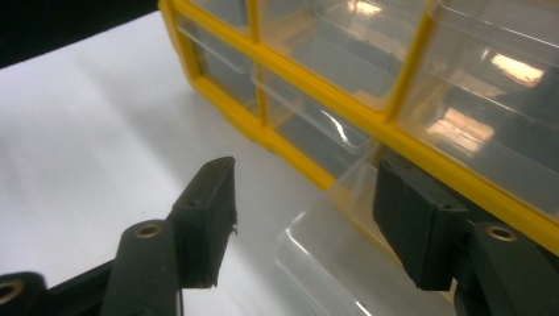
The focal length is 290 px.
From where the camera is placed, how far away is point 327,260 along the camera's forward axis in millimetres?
240

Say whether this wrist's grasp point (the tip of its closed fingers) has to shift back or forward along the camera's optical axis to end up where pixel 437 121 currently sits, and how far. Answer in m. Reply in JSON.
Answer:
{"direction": "forward", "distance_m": 0.036}

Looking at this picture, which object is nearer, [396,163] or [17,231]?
[396,163]

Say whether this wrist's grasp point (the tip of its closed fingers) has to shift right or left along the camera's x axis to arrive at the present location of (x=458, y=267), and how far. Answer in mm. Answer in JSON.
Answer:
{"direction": "right", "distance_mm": 36}

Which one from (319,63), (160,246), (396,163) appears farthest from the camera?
(319,63)

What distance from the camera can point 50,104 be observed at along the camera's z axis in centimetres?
35.9

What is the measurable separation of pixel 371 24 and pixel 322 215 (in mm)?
112

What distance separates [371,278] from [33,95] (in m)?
0.453

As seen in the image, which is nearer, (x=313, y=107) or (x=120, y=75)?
(x=313, y=107)

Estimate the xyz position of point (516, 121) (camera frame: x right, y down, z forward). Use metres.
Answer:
(0.101, -0.015, 0.121)

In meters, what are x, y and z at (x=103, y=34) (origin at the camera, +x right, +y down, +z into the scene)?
(-0.278, -0.195, 0.451)

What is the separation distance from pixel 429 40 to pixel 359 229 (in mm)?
166

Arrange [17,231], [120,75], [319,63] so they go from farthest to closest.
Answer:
[120,75] → [17,231] → [319,63]

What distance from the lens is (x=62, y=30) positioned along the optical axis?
0.428 metres

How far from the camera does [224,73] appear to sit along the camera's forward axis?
30.7 centimetres

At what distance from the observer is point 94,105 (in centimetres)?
35.6

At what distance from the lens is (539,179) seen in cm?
12.6

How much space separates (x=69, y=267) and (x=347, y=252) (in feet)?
0.774

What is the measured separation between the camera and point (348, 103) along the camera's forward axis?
184 millimetres

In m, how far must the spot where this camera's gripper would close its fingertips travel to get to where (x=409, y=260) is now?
0.048

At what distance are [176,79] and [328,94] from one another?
0.266m

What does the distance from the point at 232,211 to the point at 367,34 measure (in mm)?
119

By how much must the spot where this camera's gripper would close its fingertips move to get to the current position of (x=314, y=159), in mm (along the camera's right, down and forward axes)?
(24, -5, 154)

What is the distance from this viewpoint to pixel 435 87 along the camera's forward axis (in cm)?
14.0

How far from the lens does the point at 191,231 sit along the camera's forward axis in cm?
7.0

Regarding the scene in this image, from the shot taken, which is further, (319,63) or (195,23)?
(195,23)

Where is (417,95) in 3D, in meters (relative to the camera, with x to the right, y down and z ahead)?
(0.072, -0.033, 0.149)
